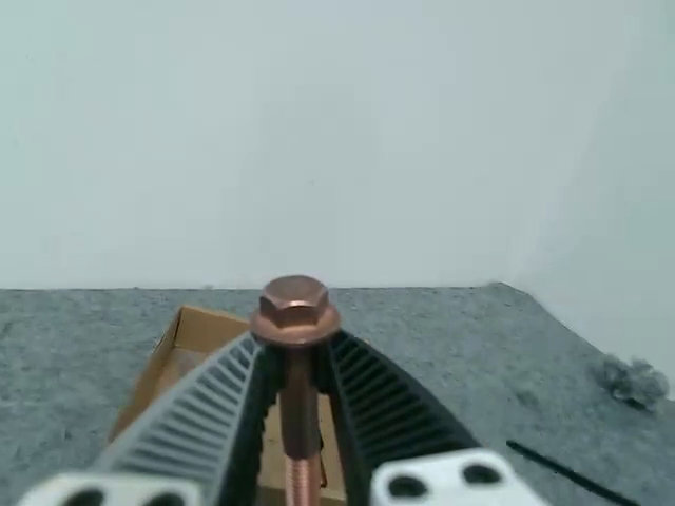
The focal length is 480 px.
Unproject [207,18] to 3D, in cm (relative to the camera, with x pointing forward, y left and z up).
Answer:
(40.2, 10.2, 19.5)

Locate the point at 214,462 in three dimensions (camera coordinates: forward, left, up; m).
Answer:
(0.076, 0.018, -0.033)

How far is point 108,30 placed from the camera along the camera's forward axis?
1.242 ft

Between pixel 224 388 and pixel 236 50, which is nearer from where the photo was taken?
pixel 224 388

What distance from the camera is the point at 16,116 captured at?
0.392 m

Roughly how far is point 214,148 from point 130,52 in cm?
12.0

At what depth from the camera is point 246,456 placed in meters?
0.085

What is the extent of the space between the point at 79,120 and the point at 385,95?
0.999ft

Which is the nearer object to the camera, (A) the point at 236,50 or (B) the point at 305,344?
(B) the point at 305,344

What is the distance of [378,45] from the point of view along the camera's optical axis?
48.3cm

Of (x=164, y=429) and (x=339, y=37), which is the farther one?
(x=339, y=37)

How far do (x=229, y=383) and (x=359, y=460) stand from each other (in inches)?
1.22

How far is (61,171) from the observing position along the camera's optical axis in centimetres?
44.0

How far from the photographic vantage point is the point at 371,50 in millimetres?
483

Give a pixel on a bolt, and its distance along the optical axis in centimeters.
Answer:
[294, 311], 10.8 centimeters

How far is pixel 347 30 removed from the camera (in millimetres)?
457

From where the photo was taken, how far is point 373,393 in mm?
94

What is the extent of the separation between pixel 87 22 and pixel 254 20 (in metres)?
0.133
